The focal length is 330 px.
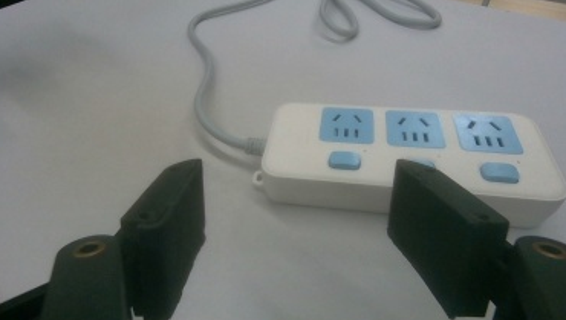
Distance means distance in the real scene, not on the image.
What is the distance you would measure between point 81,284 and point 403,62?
0.320 m

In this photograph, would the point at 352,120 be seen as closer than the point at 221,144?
Yes

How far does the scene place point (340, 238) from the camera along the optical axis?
199mm

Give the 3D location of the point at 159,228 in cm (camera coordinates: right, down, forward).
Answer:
(-2.5, 1.4, 6.6)

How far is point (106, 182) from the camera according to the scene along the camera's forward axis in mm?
237

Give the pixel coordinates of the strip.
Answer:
(412, 160)

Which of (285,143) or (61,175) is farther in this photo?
(61,175)

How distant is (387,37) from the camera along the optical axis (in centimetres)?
34.7

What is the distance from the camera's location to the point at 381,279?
181 millimetres

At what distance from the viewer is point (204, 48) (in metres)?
0.349

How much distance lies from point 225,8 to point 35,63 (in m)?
0.227

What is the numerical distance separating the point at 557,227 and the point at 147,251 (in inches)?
8.94

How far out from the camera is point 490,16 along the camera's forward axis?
365 millimetres

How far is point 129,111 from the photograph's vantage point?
0.963 ft

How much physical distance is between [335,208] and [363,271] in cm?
4.2

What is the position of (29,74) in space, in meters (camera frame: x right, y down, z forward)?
(-0.274, -0.093, 0.346)

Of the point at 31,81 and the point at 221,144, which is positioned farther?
the point at 31,81

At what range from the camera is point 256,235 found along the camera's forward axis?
203mm
